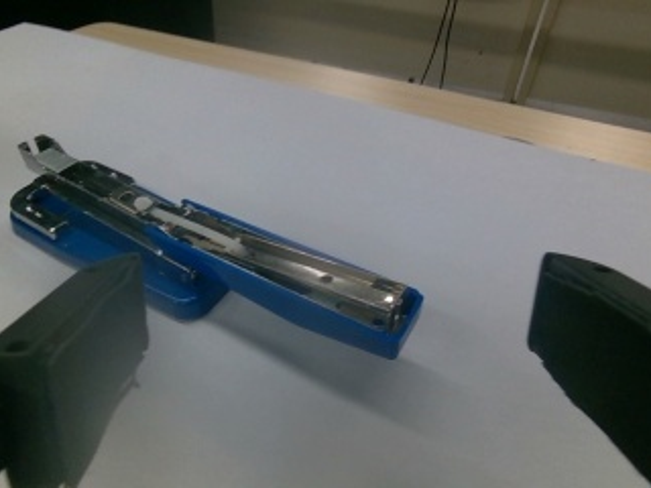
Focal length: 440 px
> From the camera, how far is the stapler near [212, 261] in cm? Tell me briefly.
Depth: 16.8 centimeters.
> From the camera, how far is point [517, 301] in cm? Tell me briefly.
Depth: 19.7 centimeters.
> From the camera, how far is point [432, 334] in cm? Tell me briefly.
Depth: 18.3 centimeters.
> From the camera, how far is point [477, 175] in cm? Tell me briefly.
Depth: 26.6 centimeters.
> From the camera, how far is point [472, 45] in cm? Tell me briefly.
Depth: 128.4 centimeters.
